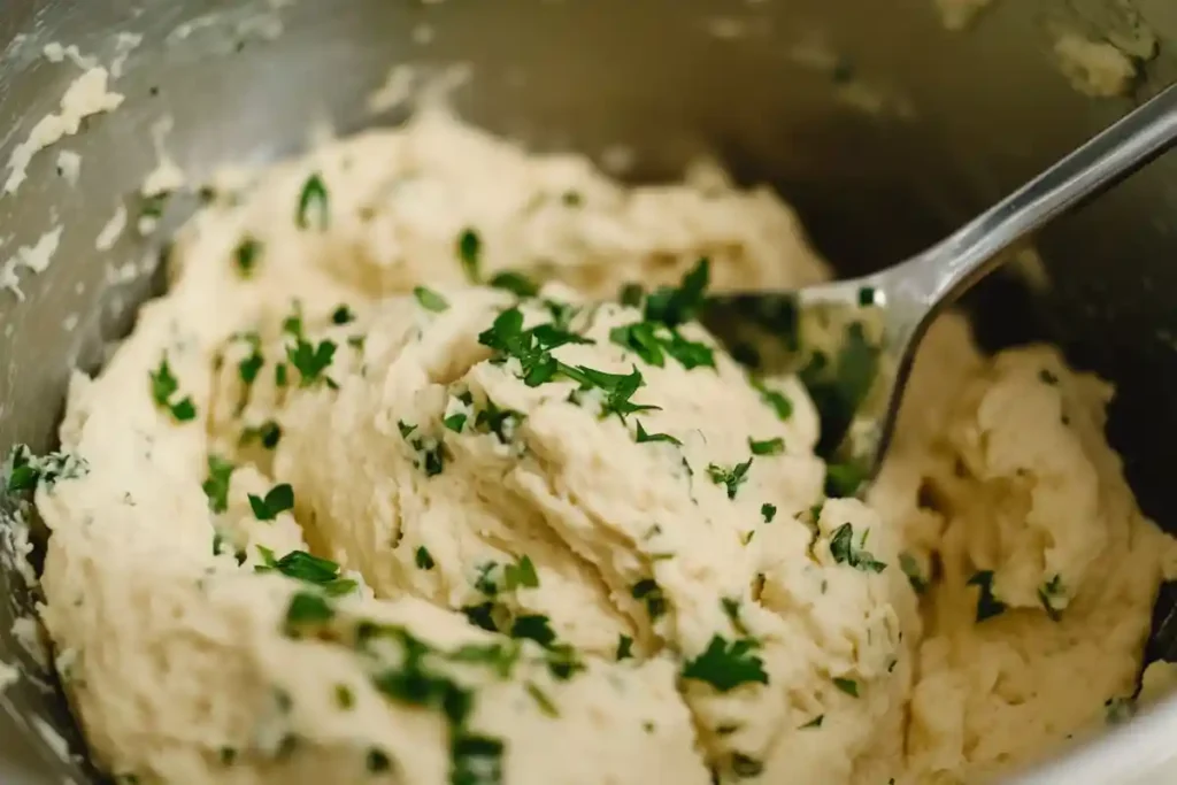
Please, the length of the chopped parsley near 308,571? 1.5 centimeters
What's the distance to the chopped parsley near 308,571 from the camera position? 25.5 centimeters
